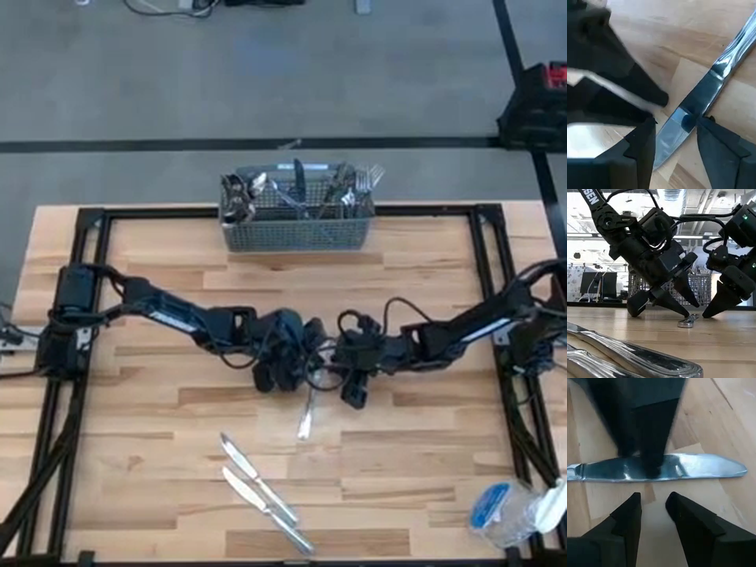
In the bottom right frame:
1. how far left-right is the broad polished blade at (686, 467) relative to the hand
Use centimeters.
right: 1.7
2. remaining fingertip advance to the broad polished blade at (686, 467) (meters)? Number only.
0.008
